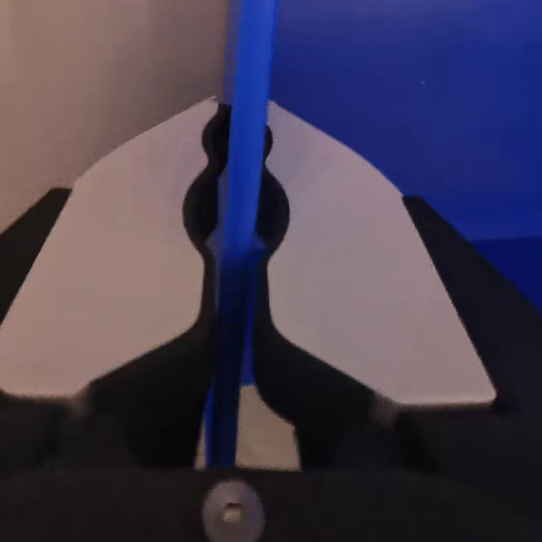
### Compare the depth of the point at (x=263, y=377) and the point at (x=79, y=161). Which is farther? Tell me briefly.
The point at (x=79, y=161), by depth.

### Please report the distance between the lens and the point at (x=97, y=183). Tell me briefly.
It's roughly 3.7 in from the lens.

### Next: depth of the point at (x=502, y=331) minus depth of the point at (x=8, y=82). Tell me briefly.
-2.9 in, approximately.

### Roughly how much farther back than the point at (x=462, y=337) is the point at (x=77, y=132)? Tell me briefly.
3.5 in.

